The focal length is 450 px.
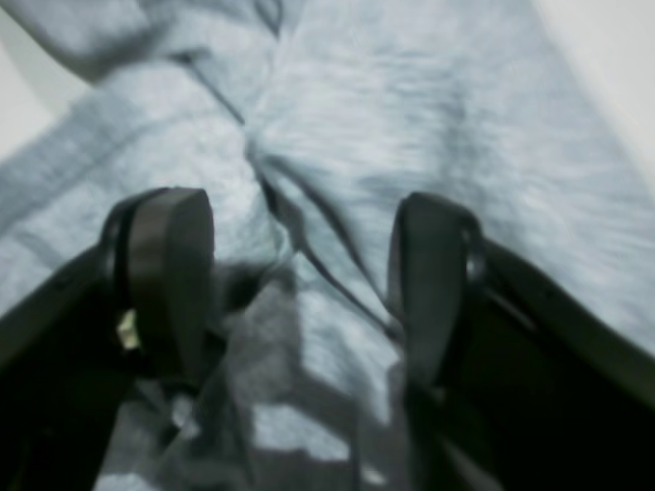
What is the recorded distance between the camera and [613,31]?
0.218m

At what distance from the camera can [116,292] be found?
0.078 metres

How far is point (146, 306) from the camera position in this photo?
81mm

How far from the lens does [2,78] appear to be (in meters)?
0.162

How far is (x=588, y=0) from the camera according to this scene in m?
0.217

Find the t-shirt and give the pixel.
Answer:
(348, 108)
